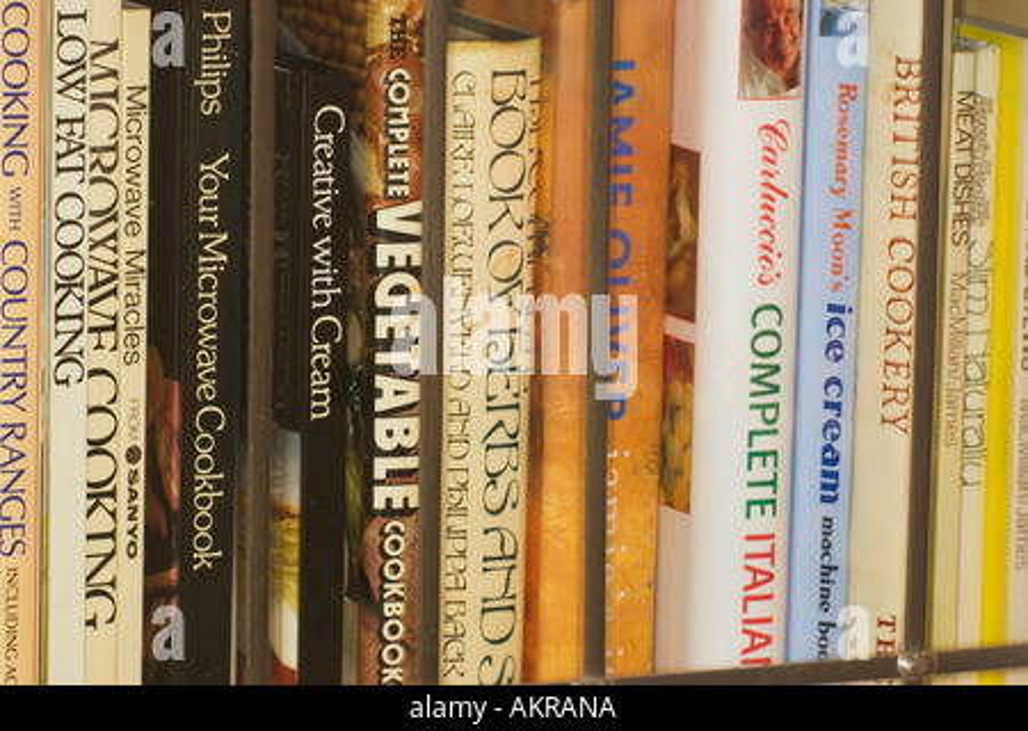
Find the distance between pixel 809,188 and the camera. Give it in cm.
79.7
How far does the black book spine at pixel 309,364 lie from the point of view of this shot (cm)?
76.4
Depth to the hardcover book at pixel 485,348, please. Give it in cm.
78.5
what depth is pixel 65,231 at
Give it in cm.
74.6
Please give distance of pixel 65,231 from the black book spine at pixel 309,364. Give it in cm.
9.1
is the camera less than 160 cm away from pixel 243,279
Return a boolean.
True
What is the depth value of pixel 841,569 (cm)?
81.0
